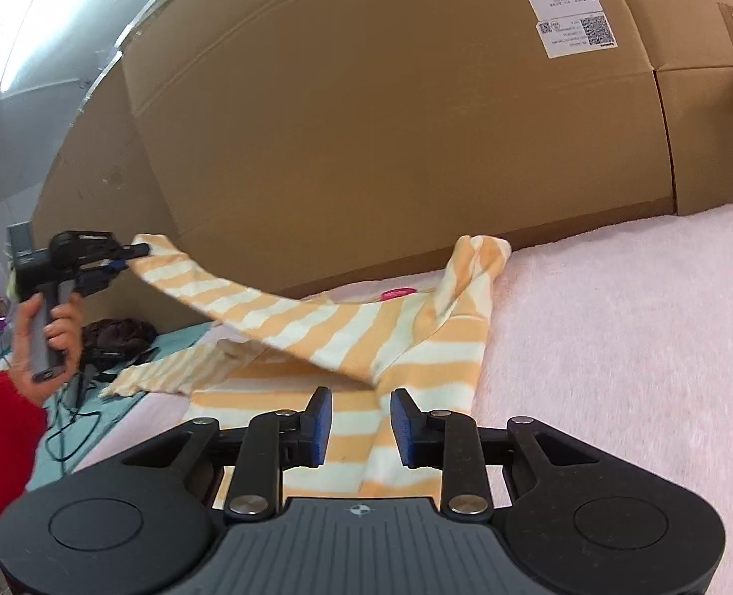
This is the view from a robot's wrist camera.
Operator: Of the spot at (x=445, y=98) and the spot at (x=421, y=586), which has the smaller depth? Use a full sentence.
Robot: Weighing the spot at (x=445, y=98) against the spot at (x=421, y=586) for camera distance, the nearer is the spot at (x=421, y=586).
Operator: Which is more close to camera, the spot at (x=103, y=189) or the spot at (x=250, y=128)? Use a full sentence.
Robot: Comparing the spot at (x=103, y=189) and the spot at (x=250, y=128), the smaller distance from the camera belongs to the spot at (x=250, y=128).
